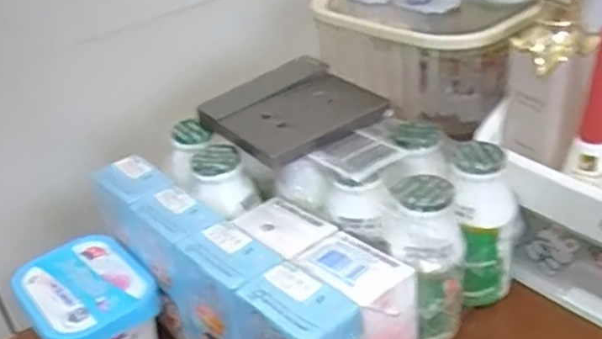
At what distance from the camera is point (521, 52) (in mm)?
357

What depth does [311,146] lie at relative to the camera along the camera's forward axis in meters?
0.378

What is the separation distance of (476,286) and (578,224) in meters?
0.067

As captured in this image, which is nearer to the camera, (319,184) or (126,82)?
(319,184)

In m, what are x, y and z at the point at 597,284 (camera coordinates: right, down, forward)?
(0.163, 0.063, 0.362)

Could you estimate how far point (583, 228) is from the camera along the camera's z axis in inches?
13.70

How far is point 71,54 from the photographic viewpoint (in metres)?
0.528

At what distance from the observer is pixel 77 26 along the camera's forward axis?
1.691ft

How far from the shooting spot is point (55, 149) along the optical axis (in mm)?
585

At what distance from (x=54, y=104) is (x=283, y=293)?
1.119 feet

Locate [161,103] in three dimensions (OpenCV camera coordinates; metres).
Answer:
(-0.127, -0.061, 0.614)

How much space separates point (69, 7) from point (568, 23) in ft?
1.145

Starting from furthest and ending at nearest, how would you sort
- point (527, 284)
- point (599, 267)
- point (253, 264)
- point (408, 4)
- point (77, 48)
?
1. point (77, 48)
2. point (408, 4)
3. point (527, 284)
4. point (599, 267)
5. point (253, 264)

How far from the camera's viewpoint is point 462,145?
1.233ft

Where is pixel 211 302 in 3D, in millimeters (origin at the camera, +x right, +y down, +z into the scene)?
(-44, 66, 330)

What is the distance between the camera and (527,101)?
0.369 m

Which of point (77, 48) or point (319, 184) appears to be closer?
point (319, 184)

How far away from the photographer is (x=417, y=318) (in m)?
0.336

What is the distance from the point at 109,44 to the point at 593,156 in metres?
0.378

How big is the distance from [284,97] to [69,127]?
24.5 cm

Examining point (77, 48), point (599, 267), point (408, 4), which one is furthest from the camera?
point (77, 48)

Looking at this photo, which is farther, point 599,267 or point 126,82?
point 126,82

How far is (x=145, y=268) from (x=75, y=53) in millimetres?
233
